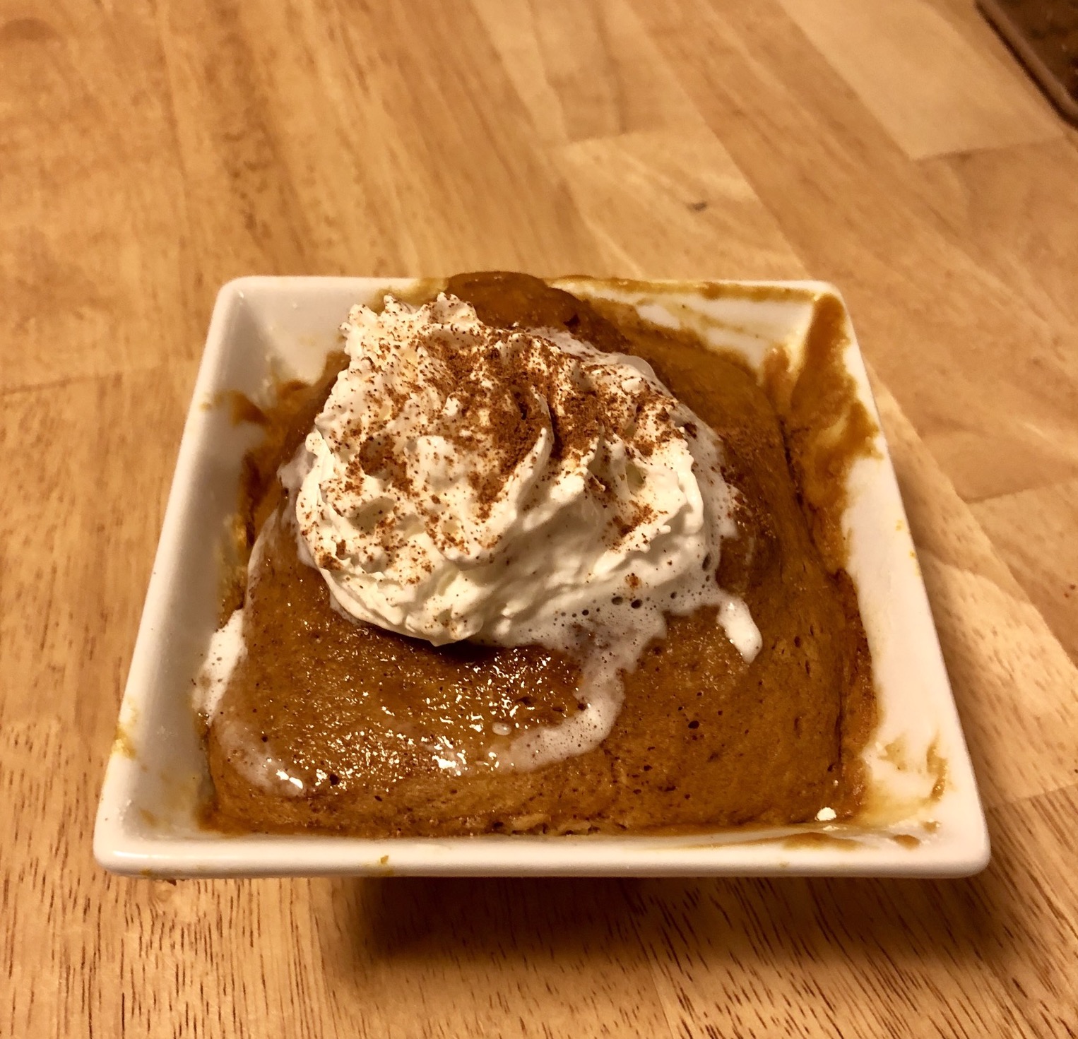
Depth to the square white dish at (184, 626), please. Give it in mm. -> 188 millimetres
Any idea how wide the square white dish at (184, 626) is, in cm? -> 11.2 centimetres
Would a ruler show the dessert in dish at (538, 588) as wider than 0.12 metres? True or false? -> false
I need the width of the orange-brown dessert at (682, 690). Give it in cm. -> 9.3 centimetres
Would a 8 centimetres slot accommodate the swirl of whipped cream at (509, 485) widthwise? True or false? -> true
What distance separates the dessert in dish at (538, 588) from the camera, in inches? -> 7.2 inches
